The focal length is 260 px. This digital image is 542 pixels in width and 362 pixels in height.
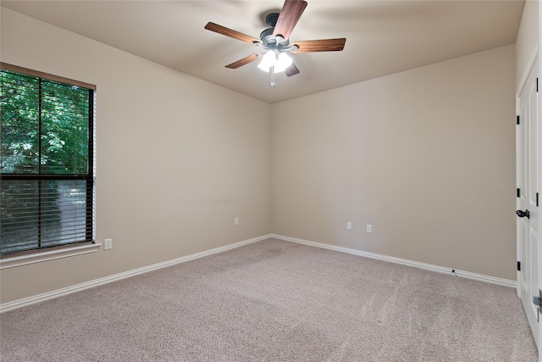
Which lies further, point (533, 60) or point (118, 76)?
point (118, 76)

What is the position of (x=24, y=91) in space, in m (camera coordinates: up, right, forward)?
(0.82, -2.26, 2.37)

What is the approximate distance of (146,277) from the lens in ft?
9.93

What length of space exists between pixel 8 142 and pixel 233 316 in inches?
98.3

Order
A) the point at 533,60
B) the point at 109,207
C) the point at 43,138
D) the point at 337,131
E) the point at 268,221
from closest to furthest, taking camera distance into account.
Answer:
the point at 533,60 < the point at 43,138 < the point at 109,207 < the point at 337,131 < the point at 268,221

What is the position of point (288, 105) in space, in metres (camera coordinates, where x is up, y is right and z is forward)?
(1.41, 0.32, 4.83)

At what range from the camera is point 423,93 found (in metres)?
3.37

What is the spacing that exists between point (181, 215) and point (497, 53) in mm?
4282

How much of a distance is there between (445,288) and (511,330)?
757mm

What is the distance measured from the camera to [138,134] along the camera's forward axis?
10.3 ft

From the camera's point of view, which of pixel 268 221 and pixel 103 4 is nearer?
pixel 103 4

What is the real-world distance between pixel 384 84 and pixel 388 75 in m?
0.13

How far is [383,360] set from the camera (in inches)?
65.0

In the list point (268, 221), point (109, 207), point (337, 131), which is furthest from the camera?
point (268, 221)

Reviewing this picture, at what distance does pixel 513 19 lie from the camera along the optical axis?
2371 mm

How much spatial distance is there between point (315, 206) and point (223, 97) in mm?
2376

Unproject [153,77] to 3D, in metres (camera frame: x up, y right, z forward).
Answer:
(1.31, -1.49, 3.28)

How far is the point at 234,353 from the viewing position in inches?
67.6

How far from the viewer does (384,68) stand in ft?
11.2

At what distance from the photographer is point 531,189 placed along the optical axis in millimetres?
1995

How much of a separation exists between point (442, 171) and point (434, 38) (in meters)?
1.53

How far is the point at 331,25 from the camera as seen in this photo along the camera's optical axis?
248 cm

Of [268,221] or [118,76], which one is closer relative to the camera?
[118,76]
